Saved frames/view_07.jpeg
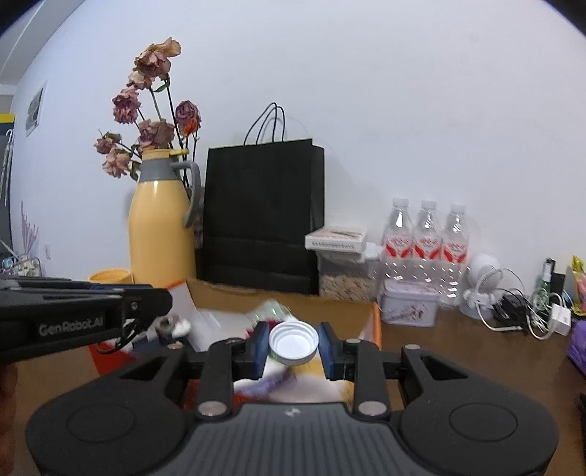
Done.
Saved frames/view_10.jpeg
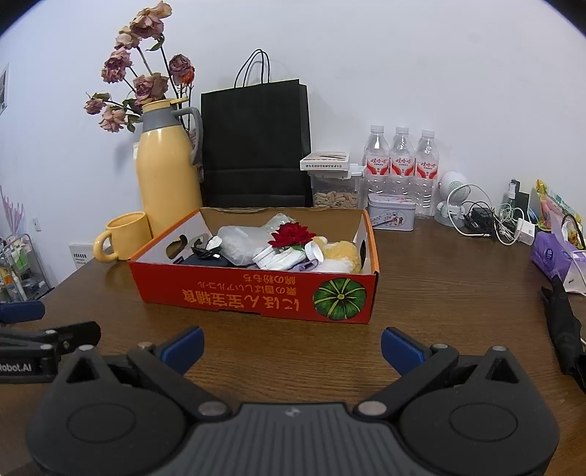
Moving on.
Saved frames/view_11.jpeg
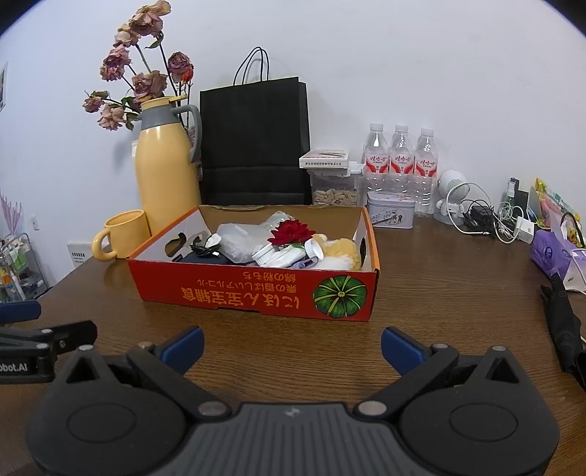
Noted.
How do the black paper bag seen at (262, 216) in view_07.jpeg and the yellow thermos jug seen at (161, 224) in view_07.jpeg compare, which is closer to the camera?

The yellow thermos jug.

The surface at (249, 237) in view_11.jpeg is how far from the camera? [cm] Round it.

39 centimeters.

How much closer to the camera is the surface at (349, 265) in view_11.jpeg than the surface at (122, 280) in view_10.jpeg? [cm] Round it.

8 centimeters.

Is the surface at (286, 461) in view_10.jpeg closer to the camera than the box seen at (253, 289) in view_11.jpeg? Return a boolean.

True

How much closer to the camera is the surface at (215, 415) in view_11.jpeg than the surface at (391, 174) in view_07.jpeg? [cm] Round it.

49 centimeters.

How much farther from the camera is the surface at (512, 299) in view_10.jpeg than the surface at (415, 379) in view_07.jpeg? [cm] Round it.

26 centimeters.

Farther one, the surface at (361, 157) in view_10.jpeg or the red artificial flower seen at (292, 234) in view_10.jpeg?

The surface at (361, 157) in view_10.jpeg.

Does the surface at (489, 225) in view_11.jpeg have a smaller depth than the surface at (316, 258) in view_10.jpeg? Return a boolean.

False

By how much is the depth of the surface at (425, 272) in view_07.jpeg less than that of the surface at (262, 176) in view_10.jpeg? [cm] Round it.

9 centimeters.

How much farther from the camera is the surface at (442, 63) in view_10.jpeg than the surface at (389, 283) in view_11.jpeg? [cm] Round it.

8 centimeters.

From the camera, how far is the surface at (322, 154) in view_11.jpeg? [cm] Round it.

55 centimeters.

